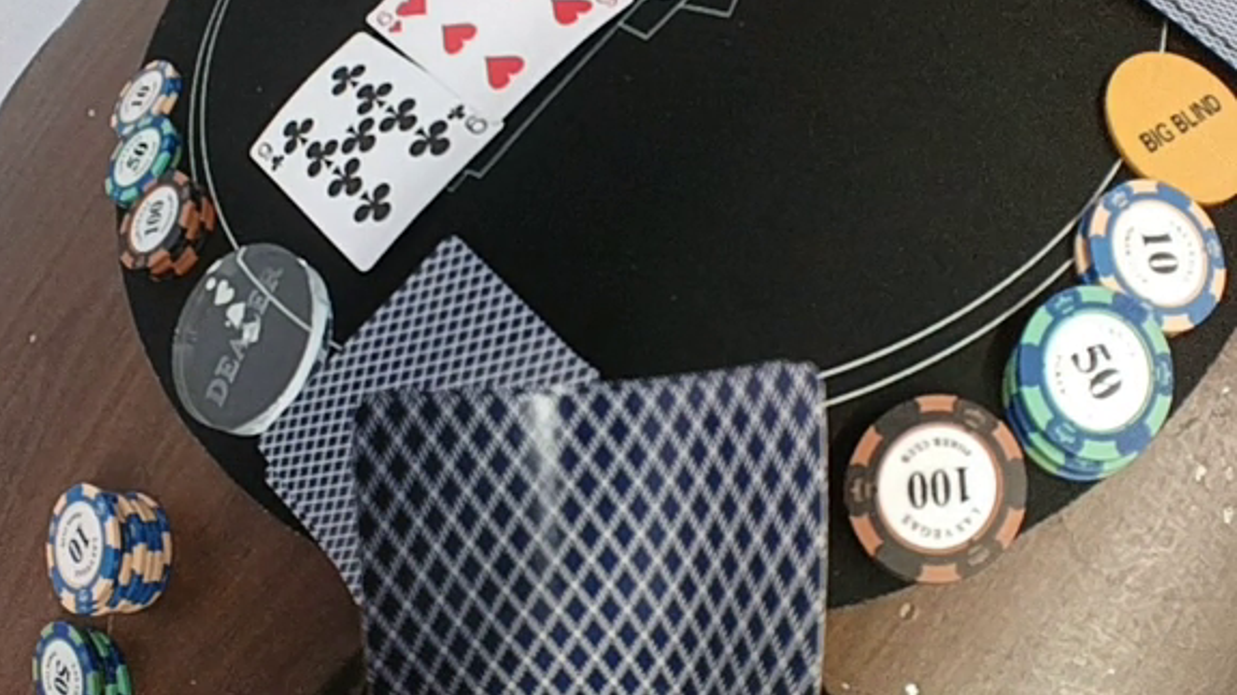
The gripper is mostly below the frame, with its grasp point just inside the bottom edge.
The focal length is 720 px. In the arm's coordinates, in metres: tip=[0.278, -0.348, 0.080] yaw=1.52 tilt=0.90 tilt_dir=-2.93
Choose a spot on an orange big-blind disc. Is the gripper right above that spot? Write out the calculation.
Orange big-blind disc: pixel (1175, 123)
Going straight down, the gripper lands at: (575, 665)
Error right in the image: about 0.151 m
Error up in the image: about 0.113 m
Image right, in the arm's axes = (cos(yaw), sin(yaw)) = (cos(1.52), sin(1.52)) = (0.051, 0.999)
Image up, in the arm's axes = (-sin(yaw), cos(yaw)) = (-0.999, 0.051)
Move = error right * image right + error up * image up = 0.151 * (0.051, 0.999) + 0.113 * (-0.999, 0.051) = (-0.105, 0.157) m
New position = tip + move = (0.278, -0.348) + (-0.105, 0.157) = (0.173, -0.191) m
Length of the move = sqrt((-0.105)^2 + 0.157^2) = 0.189 m
Lined up (within 0.02 m)? 0.189 >= 0.02, so no
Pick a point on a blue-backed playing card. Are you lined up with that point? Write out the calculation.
Blue-backed playing card: pixel (592, 582)
Going straight down, the gripper lands at: (575, 665)
Error right in the image: about 0.015 m
Error up in the image: about 0.011 m
Image right, in the arm's axes = (cos(yaw), sin(yaw)) = (cos(1.52), sin(1.52)) = (0.051, 0.999)
Image up, in the arm's axes = (-sin(yaw), cos(yaw)) = (-0.999, 0.051)
Move = error right * image right + error up * image up = 0.015 * (0.051, 0.999) + 0.011 * (-0.999, 0.051) = (-0.010, 0.016) m
New position = tip + move = (0.278, -0.348) + (-0.010, 0.016) = (0.268, -0.332) m
Length of the move = sqrt((-0.010)^2 + 0.016^2) = 0.019 m
Lined up (within 0.02 m)? 0.019 < 0.02, so yes
